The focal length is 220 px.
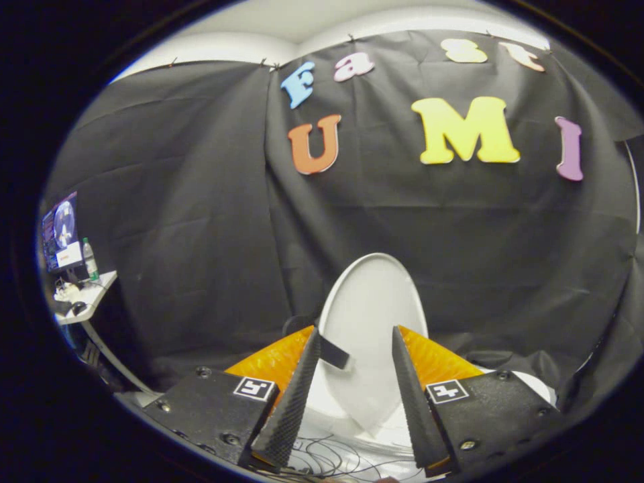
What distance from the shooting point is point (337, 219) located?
42.44 inches

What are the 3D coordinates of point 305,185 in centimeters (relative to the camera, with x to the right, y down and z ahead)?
(-9.6, -34.2, 112.8)

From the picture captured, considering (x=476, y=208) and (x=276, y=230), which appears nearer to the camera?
(x=476, y=208)

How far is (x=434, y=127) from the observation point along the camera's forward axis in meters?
0.631

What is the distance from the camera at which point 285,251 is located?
1281 mm

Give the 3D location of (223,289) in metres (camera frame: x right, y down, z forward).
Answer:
(-0.553, 0.290, 1.067)

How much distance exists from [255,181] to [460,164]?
3.292 feet

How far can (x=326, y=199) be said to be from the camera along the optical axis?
3.570 feet

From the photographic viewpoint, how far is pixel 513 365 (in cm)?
54.5

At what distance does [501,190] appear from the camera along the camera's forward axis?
1.850 feet

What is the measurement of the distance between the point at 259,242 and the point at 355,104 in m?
0.961

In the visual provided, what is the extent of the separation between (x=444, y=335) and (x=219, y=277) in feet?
4.017

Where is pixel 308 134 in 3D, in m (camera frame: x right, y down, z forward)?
(-0.099, -0.641, 1.008)

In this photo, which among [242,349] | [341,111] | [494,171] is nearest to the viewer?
[494,171]

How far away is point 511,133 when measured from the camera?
445 millimetres

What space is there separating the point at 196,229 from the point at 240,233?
0.251m

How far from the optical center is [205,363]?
93.3 centimetres

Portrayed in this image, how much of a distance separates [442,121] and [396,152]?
25.3 cm

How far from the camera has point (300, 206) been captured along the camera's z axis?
113.9 centimetres

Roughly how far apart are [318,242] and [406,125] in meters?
0.796

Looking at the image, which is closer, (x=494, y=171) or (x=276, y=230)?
(x=494, y=171)

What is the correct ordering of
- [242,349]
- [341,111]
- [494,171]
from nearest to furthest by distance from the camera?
[494,171]
[341,111]
[242,349]

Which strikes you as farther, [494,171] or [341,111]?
[341,111]
